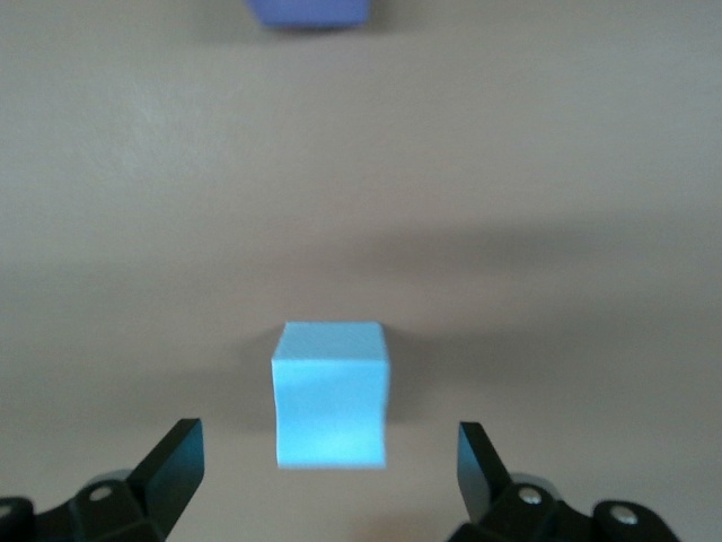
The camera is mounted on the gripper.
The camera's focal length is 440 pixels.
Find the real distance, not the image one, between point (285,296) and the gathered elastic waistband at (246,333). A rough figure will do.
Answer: There isn't a gathered elastic waistband in this view.
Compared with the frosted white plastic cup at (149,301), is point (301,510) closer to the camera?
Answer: I can't see the frosted white plastic cup here.
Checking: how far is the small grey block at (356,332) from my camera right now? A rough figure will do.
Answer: This photo doesn't show any small grey block.
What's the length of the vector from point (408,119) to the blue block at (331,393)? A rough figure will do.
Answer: Point (408,119) and the blue block at (331,393) sit about 16 centimetres from each other.
